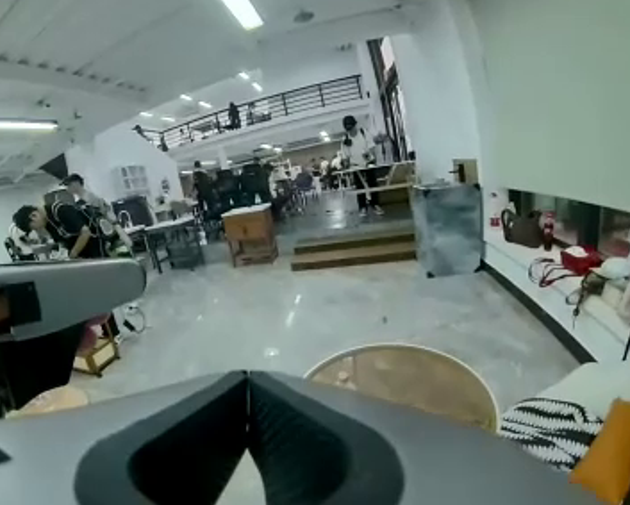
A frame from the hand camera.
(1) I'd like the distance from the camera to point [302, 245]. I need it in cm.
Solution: ~337.9 cm
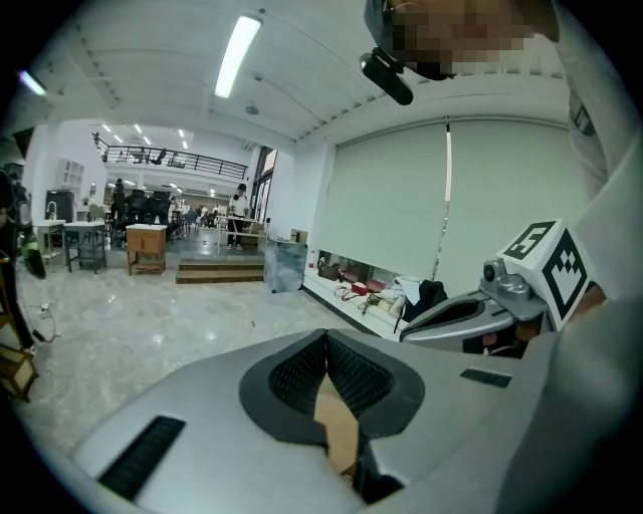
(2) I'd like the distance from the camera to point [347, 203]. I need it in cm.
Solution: ~211.0 cm
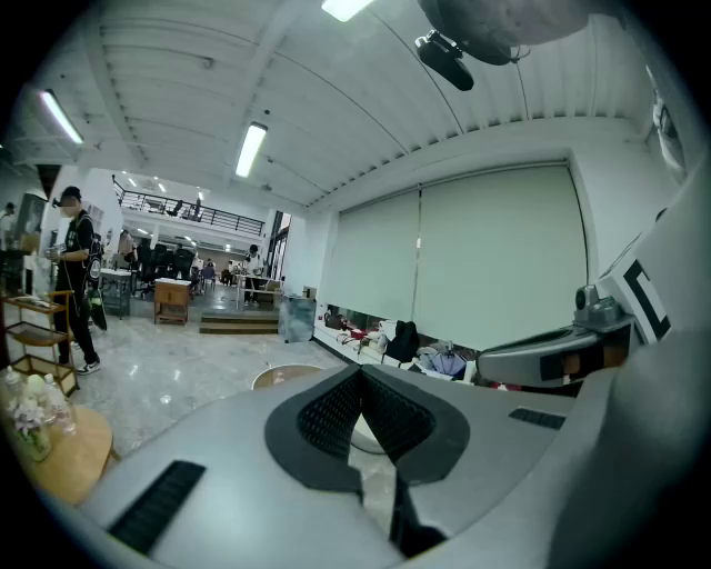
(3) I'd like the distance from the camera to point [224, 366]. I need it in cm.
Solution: ~150.6 cm
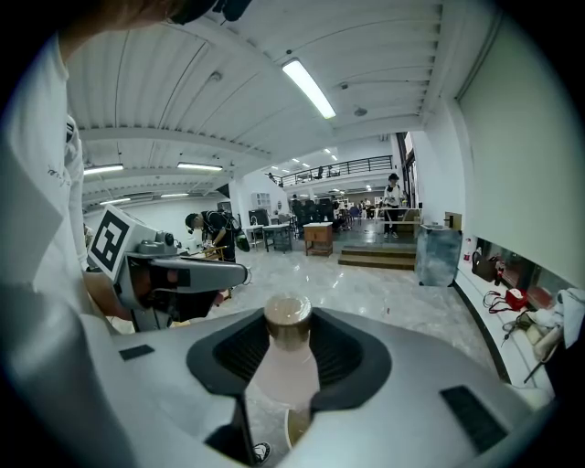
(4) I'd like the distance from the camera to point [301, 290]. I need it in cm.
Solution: ~190.6 cm
